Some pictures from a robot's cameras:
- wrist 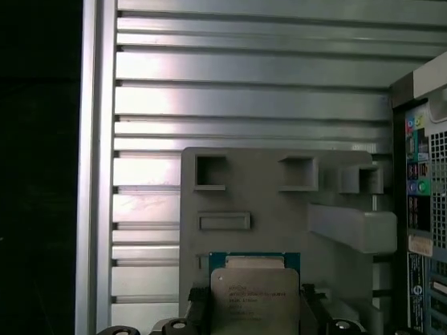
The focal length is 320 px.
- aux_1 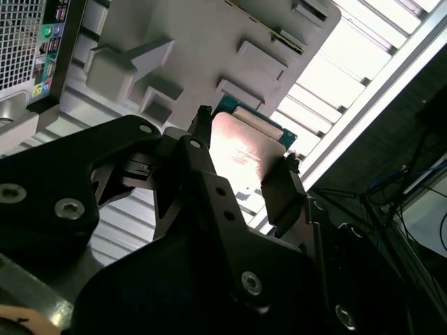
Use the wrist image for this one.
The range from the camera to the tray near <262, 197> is 35.3 cm.
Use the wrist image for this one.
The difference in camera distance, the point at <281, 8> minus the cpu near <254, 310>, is 22.7 cm.
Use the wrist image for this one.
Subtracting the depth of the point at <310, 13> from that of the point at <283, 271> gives -22.7 cm.
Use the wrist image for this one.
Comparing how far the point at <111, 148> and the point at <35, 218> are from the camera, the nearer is the point at <111, 148>.
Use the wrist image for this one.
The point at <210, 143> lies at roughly 36.2 cm from the camera.
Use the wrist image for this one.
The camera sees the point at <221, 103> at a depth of 36.5 cm.
